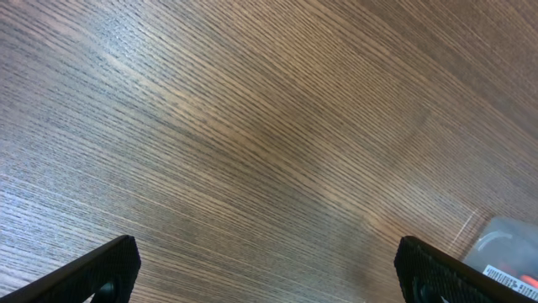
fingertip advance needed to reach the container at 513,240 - 11 cm.
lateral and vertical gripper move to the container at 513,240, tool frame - Right: 22 cm / down: 11 cm.
